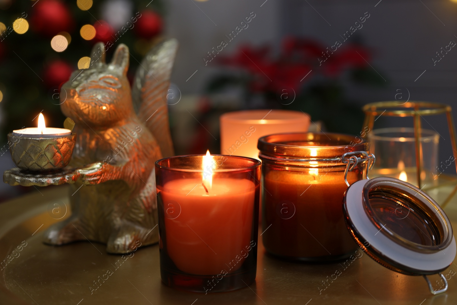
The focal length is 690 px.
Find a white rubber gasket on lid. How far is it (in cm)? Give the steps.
Position in the image: (387, 242)
Endpoints: (346, 205), (441, 269)
Size in pixels = sqrt((441 - 346)^2 + (269 - 205)^2) = 115 px
True size ≈ 8.1 cm
Distance from the camera = focal length * true size / size in pixels = 690 * 8.1 / 115 = 48.6 cm
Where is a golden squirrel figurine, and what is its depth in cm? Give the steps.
Position in the image: (117, 149)
Endpoints: (106, 249), (126, 46)
Size in pixels = sqrt((126 - 106)^2 + (249 - 46)^2) = 204 px
True size ≈ 17.9 cm
Distance from the camera = focal length * true size / size in pixels = 690 * 17.9 / 204 = 60.5 cm
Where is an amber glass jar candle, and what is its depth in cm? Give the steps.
Position in the image: (309, 193)
Endpoints: (300, 259), (315, 133)
Size in pixels = sqrt((315 - 300)^2 + (259 - 133)^2) = 127 px
True size ≈ 10.2 cm
Distance from the camera = focal length * true size / size in pixels = 690 * 10.2 / 127 = 55.4 cm
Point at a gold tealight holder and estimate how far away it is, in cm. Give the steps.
Position in the image: (41, 151)
Endpoints: (10, 151), (72, 151)
Size in pixels = 72 - 10 = 62 px
True size ≈ 4.6 cm
Distance from the camera = focal length * true size / size in pixels = 690 * 4.6 / 62 = 51.2 cm
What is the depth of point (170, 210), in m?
0.506
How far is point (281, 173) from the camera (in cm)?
56.1
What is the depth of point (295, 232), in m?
0.555
